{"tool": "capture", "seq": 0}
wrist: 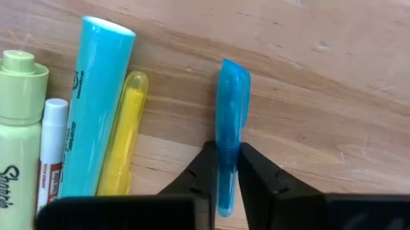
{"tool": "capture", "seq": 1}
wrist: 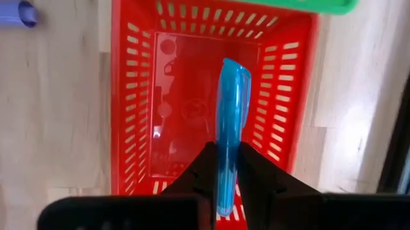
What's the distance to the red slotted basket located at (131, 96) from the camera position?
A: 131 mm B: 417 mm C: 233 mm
A
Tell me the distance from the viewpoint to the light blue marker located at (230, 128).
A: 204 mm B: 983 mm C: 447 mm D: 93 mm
D
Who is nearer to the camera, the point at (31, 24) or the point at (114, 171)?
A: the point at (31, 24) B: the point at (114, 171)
B
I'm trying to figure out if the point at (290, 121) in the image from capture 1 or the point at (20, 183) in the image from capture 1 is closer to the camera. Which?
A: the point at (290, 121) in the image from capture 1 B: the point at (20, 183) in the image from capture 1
A
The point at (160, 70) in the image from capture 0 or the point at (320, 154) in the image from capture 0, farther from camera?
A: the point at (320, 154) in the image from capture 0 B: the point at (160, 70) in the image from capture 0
A
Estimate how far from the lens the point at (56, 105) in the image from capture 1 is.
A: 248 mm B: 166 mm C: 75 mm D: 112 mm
B
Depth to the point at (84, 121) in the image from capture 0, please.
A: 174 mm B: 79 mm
B
